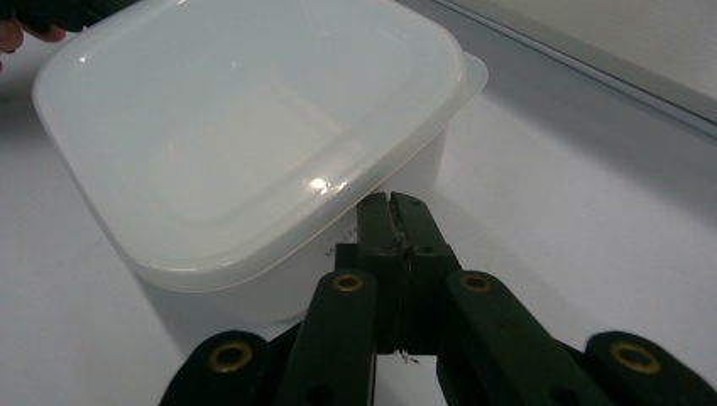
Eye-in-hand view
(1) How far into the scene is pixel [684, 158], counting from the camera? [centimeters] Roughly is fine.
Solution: 16
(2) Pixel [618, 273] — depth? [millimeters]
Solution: 135
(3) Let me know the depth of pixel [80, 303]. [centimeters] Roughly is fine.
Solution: 15
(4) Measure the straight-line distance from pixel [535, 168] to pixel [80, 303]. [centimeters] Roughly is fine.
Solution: 20
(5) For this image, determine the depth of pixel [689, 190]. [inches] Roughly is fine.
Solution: 6
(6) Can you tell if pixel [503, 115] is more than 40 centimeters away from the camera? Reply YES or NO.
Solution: NO
